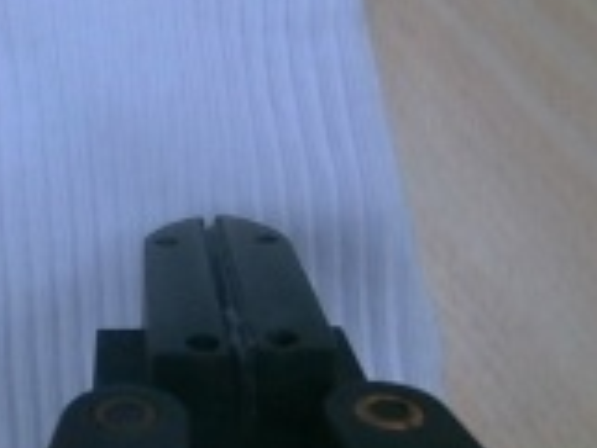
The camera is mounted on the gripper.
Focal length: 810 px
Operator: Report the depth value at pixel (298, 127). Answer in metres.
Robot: 0.111 m or so.
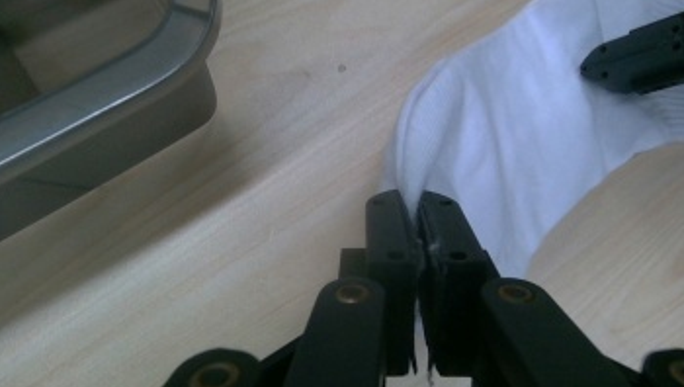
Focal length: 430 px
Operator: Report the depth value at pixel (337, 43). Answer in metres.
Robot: 0.181 m or so.
